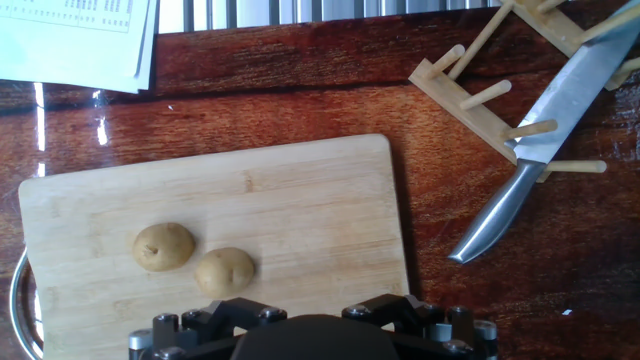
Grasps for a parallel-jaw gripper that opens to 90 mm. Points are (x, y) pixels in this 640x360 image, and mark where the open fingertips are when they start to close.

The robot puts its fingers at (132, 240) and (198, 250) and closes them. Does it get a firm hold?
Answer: Yes

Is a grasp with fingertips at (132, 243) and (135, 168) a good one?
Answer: No

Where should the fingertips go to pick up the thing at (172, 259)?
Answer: [[149, 213], [181, 279]]

